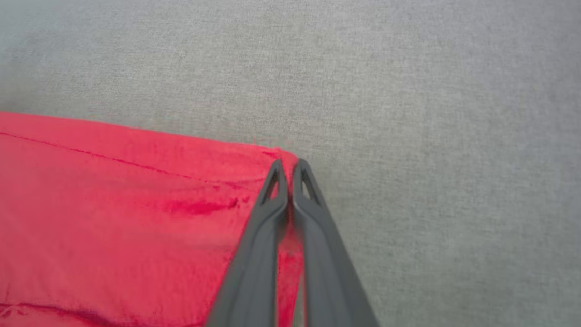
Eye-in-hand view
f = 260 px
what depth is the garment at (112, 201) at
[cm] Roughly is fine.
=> 19 centimetres
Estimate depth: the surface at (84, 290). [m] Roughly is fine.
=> 0.18 metres
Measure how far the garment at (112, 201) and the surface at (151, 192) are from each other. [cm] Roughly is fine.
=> 4 centimetres
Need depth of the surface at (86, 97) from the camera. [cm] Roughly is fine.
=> 24 centimetres
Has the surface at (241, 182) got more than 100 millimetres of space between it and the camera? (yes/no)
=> Yes
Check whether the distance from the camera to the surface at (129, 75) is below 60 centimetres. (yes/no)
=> Yes
